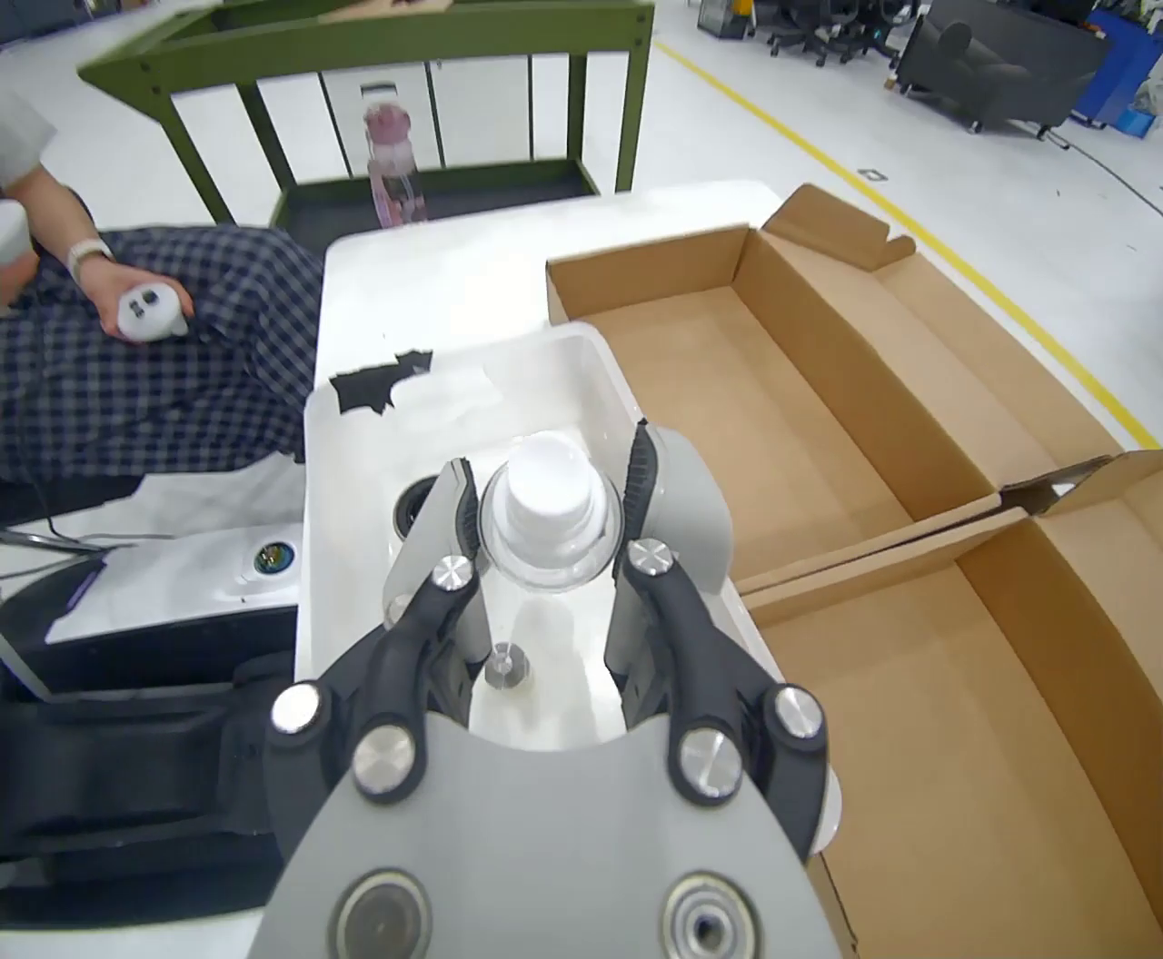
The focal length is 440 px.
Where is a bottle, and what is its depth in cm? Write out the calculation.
Position in the image: (393, 178)
Opposite edges: (368, 167), (414, 159)
Size in the image = sqrt((414 - 368)**2 + (167 - 159)**2) = 47 px
Actual size ~ 8.6 cm
Depth = focal length * actual size / size in the image = 440 * 8.6 / 47 = 80.5 cm
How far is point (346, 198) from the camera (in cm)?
91.5
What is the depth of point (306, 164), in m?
1.908
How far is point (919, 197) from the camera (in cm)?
177.5
